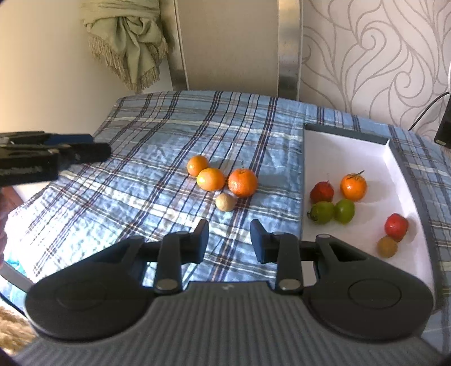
Q1. I'm about to grab the small brown-yellow fruit at [224, 201]. How wide is it? I need it in mm. Roughly is fine.
A1. 25

Q2. Give an estimate of the distance between the small brown-yellow fruit at [224, 201] and the larger red fruit at [397, 225]. I need it in mm. Roughly is fine.
A2. 215

